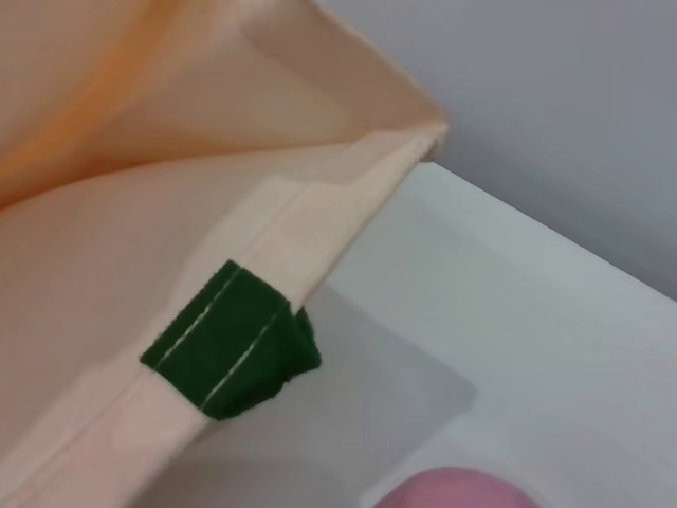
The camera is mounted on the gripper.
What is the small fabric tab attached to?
The edge of the cream fabric
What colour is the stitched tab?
Dark green
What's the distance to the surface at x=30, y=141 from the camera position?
26.3 centimeters
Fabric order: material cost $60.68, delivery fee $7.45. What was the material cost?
$60.68
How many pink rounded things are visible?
There is one pink rounded thing.
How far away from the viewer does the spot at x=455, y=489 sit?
25.6 centimeters
